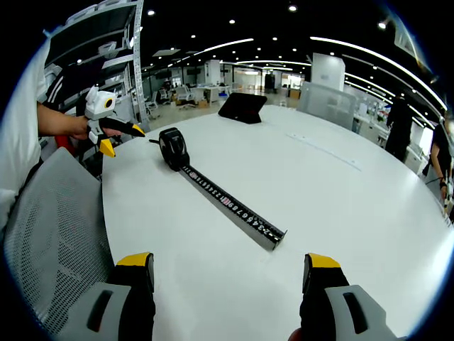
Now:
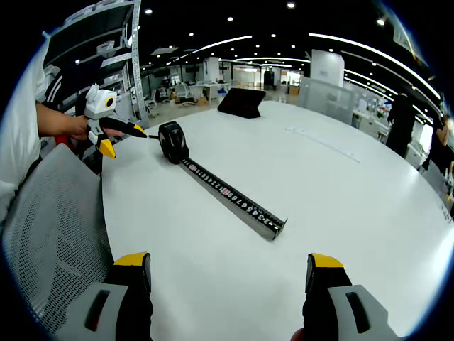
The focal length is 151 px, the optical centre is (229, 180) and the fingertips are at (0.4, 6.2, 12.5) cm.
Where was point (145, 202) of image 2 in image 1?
[146, 208]
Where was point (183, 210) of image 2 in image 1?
[183, 218]
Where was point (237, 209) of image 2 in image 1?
[237, 219]
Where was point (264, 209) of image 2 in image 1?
[264, 220]
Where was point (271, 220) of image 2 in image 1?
[271, 231]
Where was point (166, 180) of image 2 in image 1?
[166, 186]
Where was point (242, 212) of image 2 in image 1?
[242, 222]
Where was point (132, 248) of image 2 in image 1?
[133, 249]
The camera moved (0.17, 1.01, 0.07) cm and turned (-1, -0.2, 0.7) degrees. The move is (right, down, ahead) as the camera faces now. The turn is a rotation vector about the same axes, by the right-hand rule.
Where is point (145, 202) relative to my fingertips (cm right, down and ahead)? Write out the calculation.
In image 1: (146, 208)
Lens distortion: too large to triangulate
Depth by eye ≈ 22.2 cm
Right of the camera ≈ -13.9 cm
Down from the camera ≈ 3.6 cm
Offset = (right, down, depth) - fingertips = (-13.9, 3.6, 22.2) - (0.4, 6.2, 12.5) = (-14.3, -2.6, 9.7) cm
Between the fingers? no
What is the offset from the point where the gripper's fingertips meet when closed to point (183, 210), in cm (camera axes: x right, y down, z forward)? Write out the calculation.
In image 1: (183, 218)
Lens distortion: small
With the camera's turn undone = (183, 218) rotated by (1, 0.2, -0.7) degrees = (184, 216)
Disparity in y = 216 - 210 = 6 px, too small to triangulate
Depth by eye ≈ 20.7 cm
Right of the camera ≈ -6.6 cm
Down from the camera ≈ 4.3 cm
Offset = (right, down, depth) - fingertips = (-6.6, 4.3, 20.7) - (0.4, 6.2, 12.5) = (-7.0, -1.9, 8.2) cm
Between the fingers? no
